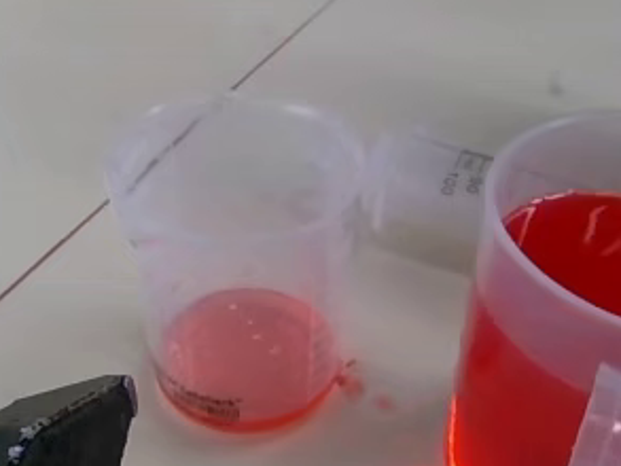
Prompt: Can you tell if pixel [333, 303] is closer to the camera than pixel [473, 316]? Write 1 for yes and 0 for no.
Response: 0

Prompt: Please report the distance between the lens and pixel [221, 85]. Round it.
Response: 17 inches

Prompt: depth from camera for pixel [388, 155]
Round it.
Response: 14 inches

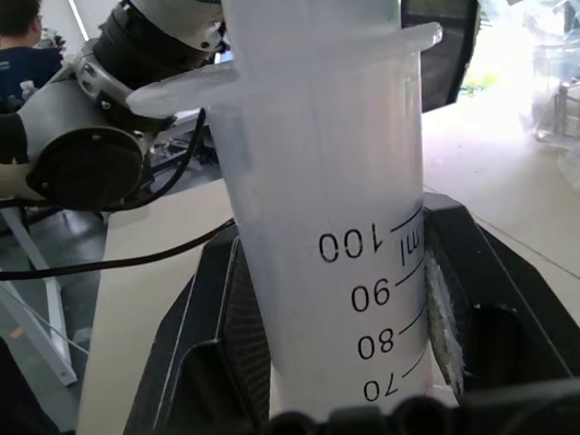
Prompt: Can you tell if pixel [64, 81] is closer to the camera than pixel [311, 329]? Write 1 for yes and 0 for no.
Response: 0

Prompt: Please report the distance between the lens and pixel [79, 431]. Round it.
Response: 13 inches

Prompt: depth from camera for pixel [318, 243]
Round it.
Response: 3 inches

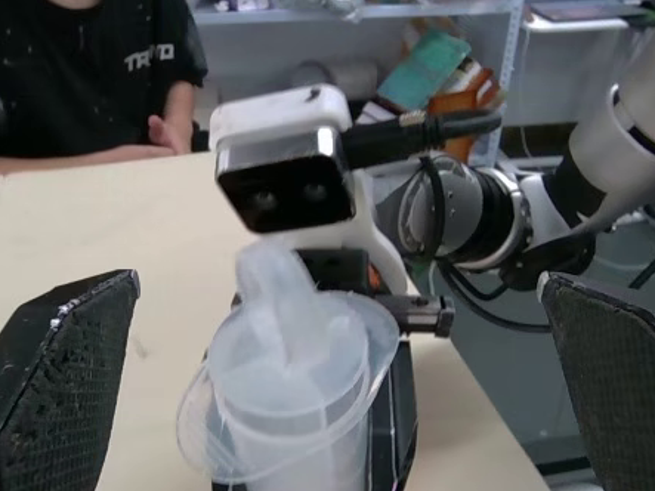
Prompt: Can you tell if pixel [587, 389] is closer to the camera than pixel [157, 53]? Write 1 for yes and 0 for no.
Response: 1

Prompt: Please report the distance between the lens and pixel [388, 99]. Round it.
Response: 61 inches

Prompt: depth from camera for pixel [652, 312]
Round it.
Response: 3 inches

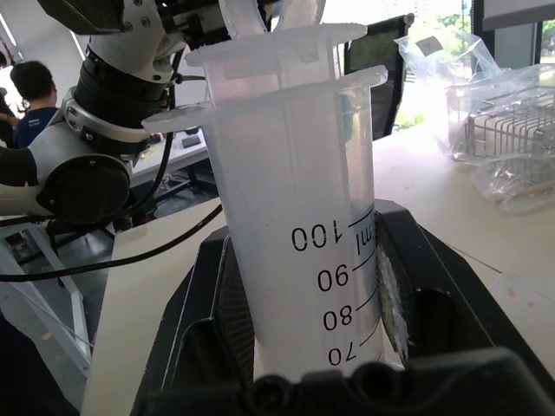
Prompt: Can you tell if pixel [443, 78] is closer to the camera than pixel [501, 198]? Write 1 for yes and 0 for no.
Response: 0

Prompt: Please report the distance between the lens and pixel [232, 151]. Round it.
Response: 3 inches

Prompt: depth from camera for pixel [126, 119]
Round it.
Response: 10 inches

